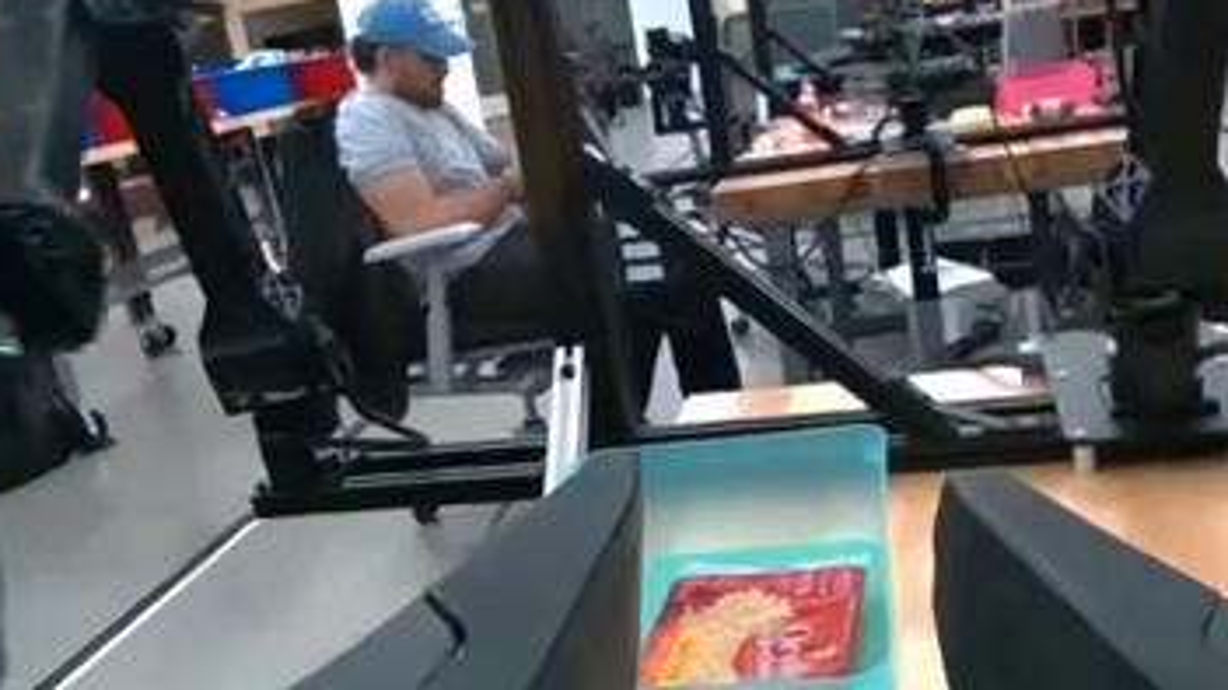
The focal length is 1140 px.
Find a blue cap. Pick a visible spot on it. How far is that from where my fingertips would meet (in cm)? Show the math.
Where the fingertips would meet: at (799, 501), depth ~ 10.9 cm
Blue cap: at (397, 22), depth ~ 261.3 cm
Forward = object depth - fingertip depth = 261.3 - 10.9 = 250.4 cm
Right of the fingertips ~ -68.2 cm
Down from the fingertips ~ -67.4 cm
Straight-line distance = sqrt(forward**2 + right**2 + down**2) = sqrt(250.4**2 + (-68.2)**2 + (-67.4)**2) = 268.1 cm
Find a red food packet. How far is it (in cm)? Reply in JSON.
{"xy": [753, 628], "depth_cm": 55.8}
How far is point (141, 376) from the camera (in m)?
4.824
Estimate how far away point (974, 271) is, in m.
3.642
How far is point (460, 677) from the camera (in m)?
0.064
